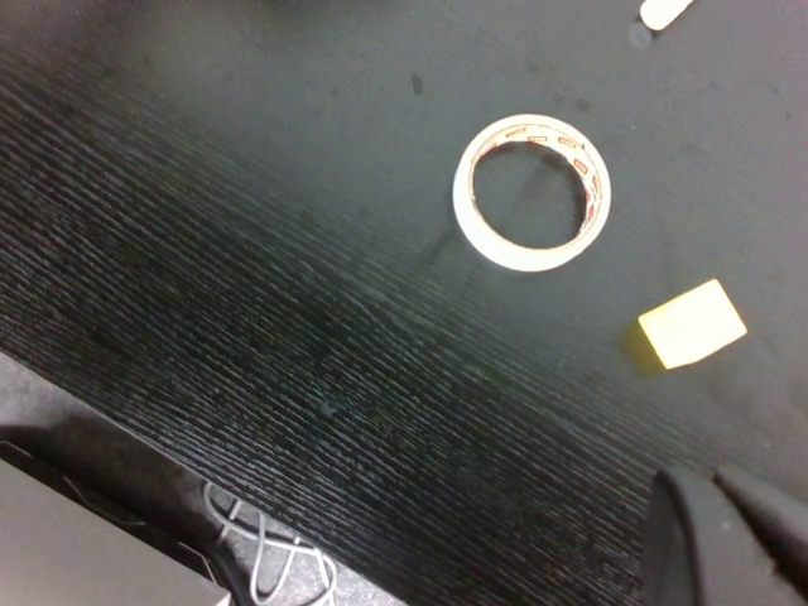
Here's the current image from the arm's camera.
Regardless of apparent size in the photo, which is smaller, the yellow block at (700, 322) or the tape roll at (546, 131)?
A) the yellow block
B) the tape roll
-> A) the yellow block
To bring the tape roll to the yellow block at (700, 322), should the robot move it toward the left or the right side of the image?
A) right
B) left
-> A) right
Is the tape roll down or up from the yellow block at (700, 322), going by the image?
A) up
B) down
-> A) up
